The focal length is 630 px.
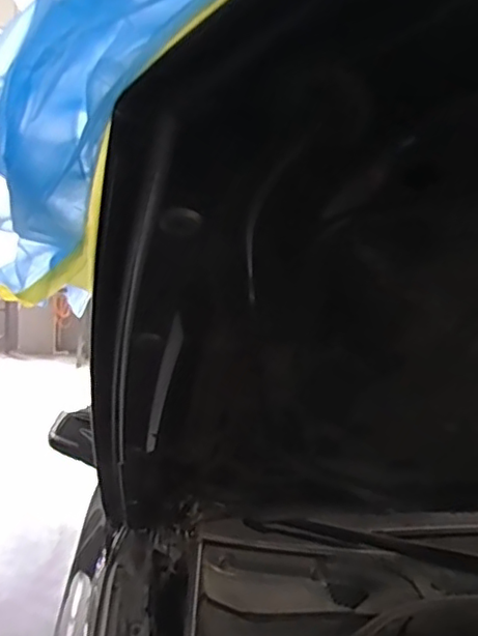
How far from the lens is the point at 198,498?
3.271 ft

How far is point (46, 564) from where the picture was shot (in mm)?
2596

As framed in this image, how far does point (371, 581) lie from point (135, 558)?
1.473ft

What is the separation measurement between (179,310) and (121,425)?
29.2 centimetres

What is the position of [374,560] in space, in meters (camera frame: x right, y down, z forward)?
(0.259, 0.464, 1.201)

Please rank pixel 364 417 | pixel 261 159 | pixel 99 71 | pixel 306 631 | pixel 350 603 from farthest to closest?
pixel 350 603 > pixel 306 631 > pixel 364 417 > pixel 261 159 > pixel 99 71

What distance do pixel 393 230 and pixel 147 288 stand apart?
0.169m

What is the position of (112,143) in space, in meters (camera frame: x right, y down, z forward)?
(-0.059, -0.082, 0.295)

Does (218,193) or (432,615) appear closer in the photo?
(218,193)

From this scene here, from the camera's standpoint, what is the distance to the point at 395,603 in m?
1.092

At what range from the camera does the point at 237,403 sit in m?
0.708

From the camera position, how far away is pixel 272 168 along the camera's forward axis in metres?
0.313

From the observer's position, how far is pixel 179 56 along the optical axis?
0.812 ft

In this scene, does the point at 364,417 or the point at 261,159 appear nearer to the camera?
the point at 261,159

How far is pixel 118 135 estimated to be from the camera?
0.948ft

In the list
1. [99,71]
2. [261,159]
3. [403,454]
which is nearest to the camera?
[99,71]

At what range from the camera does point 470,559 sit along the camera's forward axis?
3.986 ft

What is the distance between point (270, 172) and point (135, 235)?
0.320ft

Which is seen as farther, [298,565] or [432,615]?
[298,565]

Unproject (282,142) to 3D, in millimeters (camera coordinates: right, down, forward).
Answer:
(20, -82, 295)

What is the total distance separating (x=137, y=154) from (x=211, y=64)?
6.7 cm

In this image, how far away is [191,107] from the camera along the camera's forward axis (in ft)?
0.903

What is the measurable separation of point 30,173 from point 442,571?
1.144m
